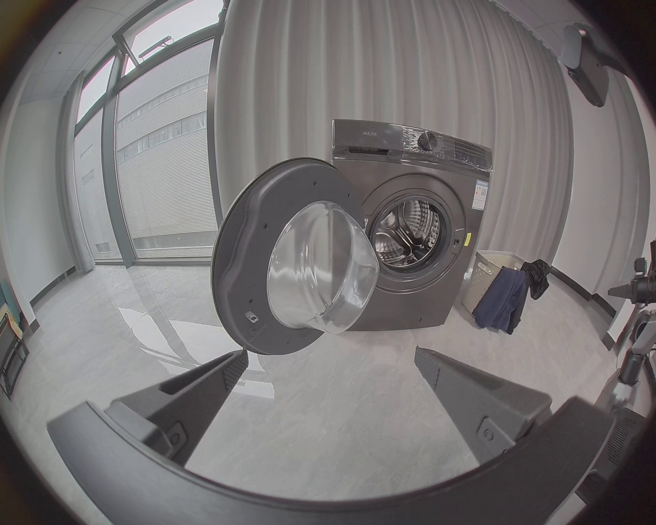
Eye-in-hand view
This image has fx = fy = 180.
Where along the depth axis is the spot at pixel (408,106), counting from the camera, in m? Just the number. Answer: 0.788
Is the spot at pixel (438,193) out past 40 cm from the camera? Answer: Yes.
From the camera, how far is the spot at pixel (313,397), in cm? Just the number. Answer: 53.2
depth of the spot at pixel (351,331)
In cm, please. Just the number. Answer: 81.2
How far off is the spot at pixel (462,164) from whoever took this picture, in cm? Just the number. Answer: 46.3
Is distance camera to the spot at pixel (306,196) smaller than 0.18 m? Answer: No.
